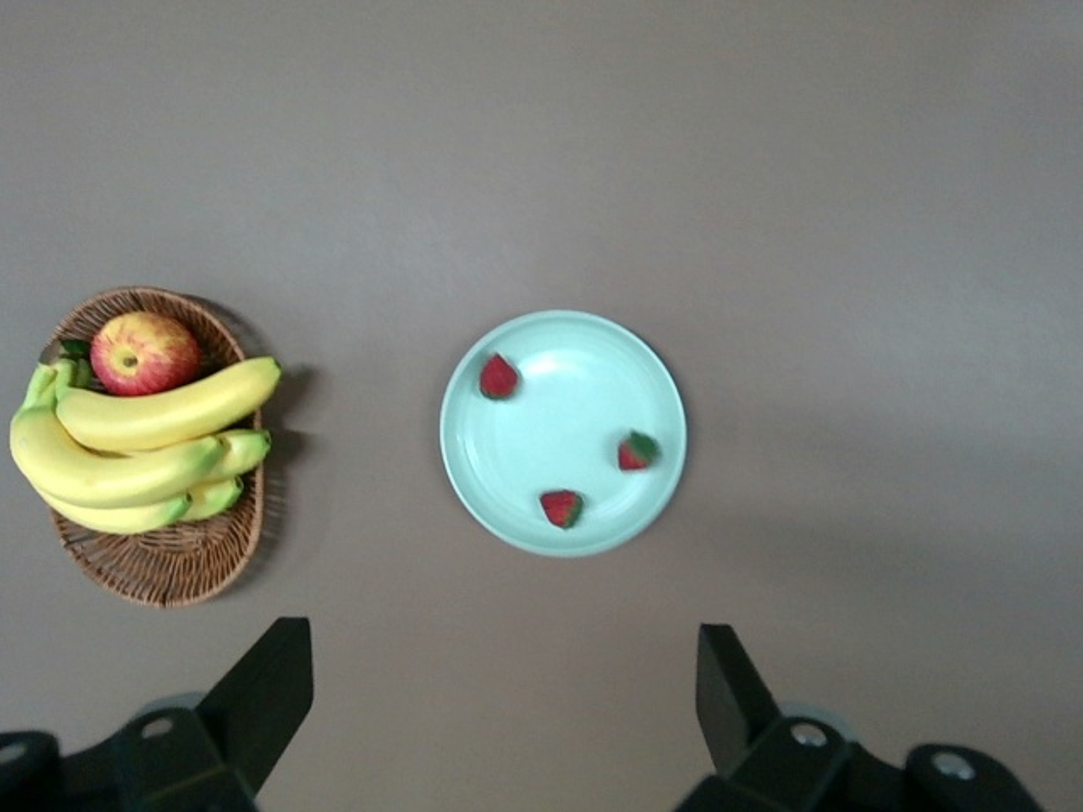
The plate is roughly 20.4 cm across.
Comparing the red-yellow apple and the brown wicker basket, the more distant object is the brown wicker basket.
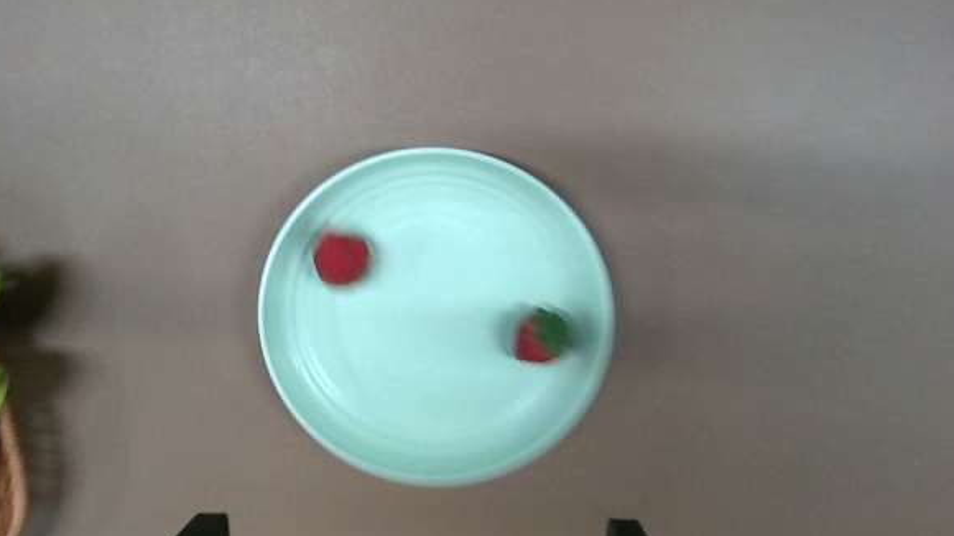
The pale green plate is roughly 20.1 cm across.
